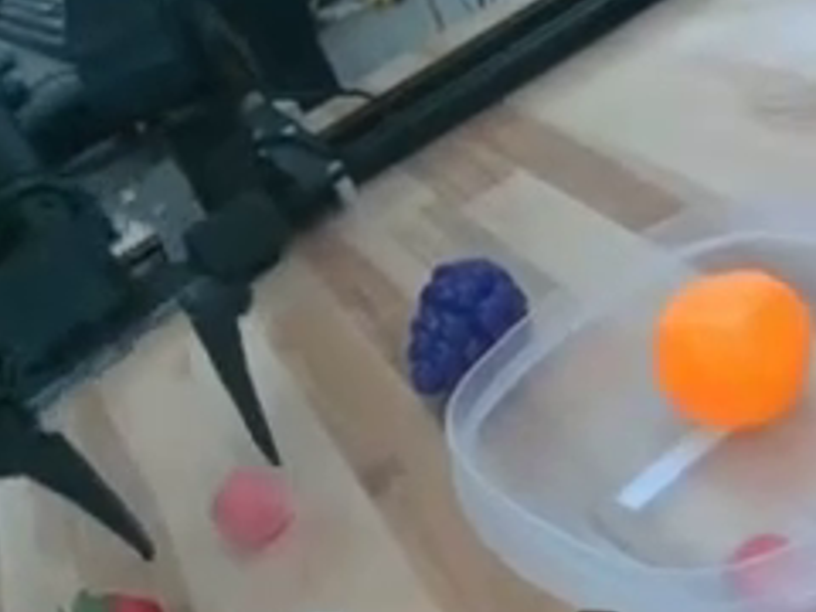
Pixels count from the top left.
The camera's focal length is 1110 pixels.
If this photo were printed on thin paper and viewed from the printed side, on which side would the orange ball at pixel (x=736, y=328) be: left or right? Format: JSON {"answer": "right"}
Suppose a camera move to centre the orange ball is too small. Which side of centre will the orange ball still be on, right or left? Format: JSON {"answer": "right"}
